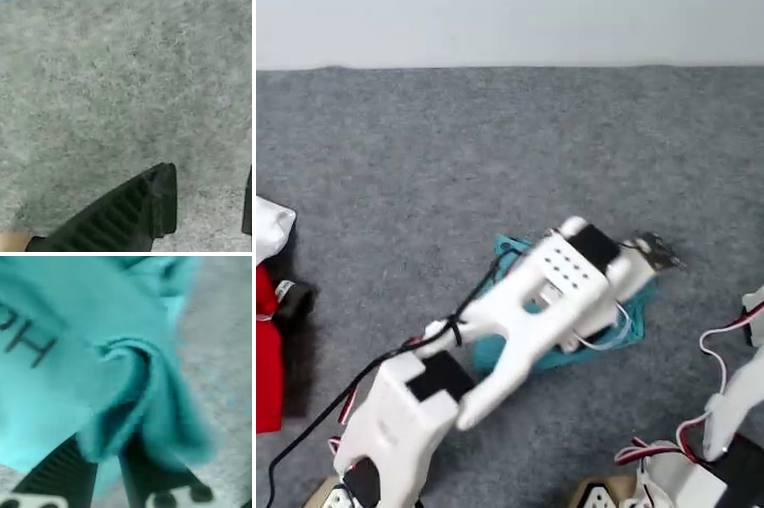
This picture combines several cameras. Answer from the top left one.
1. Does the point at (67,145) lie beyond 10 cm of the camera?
Yes.
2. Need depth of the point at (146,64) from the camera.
~21.2 cm.
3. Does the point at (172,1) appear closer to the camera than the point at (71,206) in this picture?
Yes.
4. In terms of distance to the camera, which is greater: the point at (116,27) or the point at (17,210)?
The point at (17,210).
